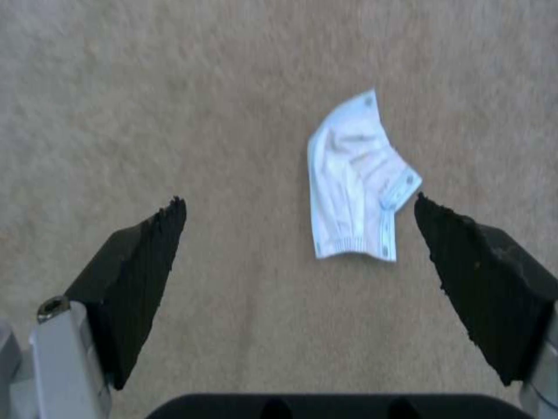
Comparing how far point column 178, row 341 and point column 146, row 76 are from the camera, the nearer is point column 178, row 341.
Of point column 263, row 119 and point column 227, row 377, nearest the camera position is point column 227, row 377.
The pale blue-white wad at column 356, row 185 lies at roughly 0.278 m from the camera.
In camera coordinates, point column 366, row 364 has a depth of 0.262 m.
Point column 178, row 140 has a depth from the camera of 0.289 m.
